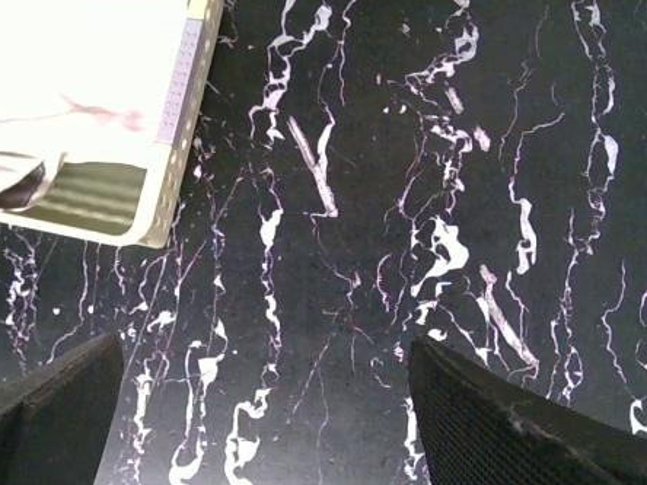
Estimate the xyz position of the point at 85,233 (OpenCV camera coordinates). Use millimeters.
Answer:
(-140, -5, 326)

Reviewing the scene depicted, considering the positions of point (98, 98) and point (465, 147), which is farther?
point (465, 147)

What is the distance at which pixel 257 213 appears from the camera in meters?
0.413

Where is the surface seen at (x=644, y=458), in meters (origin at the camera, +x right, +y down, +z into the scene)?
(0.040, 0.027, 0.073)

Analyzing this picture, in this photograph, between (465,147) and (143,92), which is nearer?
(143,92)

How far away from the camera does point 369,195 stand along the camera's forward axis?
41.4 centimetres

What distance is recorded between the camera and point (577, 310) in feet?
1.313

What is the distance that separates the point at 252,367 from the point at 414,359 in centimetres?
26.8

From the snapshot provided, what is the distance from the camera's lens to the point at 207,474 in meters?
0.387

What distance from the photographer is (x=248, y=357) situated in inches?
15.68

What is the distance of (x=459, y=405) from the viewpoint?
0.362ft

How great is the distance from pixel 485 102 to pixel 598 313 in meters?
0.166

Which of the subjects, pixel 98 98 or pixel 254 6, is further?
pixel 254 6

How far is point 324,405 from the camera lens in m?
0.393

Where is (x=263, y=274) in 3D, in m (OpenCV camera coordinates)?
(-0.044, 0.023, 0.407)

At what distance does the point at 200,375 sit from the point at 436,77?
273 millimetres

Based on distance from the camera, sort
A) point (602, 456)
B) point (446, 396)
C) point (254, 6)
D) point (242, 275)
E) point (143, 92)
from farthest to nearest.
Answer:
point (254, 6)
point (242, 275)
point (143, 92)
point (446, 396)
point (602, 456)

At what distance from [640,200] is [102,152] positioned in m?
0.369

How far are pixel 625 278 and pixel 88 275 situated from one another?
0.378 m

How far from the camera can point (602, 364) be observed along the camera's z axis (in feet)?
1.295

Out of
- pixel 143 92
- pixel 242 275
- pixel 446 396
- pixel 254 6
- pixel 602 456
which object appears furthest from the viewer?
pixel 254 6

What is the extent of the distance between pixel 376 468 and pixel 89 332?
22.6cm

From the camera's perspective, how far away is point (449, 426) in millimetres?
116
